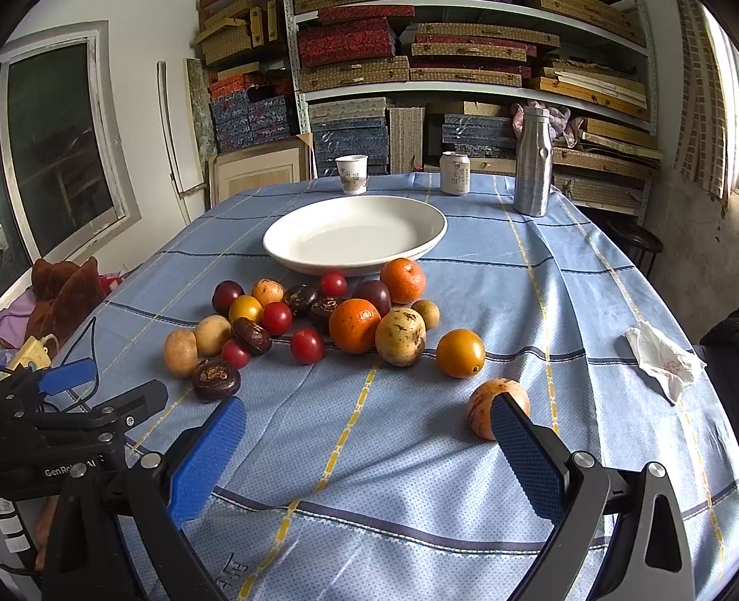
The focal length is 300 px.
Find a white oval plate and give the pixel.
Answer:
(417, 242)

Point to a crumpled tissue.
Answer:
(662, 360)

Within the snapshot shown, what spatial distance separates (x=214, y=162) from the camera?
1.458 m

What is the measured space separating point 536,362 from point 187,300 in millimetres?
419

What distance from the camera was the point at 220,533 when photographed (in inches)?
4.62

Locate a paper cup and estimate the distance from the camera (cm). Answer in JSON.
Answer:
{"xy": [352, 174], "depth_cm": 62.9}

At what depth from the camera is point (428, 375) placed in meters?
0.231

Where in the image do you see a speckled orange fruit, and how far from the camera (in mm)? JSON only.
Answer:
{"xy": [483, 409], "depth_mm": 171}

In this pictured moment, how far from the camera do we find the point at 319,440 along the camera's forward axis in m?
0.182

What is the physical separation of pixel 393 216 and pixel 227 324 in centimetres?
32.1

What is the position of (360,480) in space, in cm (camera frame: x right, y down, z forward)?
(-0.5, 9.9, 14.5)

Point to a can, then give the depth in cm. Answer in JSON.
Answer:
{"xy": [455, 173], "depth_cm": 57.4}

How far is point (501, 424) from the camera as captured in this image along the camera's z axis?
0.098 meters

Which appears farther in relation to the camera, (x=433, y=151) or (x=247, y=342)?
(x=433, y=151)

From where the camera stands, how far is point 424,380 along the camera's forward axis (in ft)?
0.747

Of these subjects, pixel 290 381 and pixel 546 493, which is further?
pixel 290 381

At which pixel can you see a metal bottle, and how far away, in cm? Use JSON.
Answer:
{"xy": [533, 161], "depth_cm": 44.7}

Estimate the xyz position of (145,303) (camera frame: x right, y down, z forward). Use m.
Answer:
(-0.340, 0.001, 0.368)

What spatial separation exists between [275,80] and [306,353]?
1.979 meters

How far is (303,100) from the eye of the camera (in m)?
1.278

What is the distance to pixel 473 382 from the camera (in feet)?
0.727

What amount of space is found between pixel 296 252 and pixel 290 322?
15.7 cm
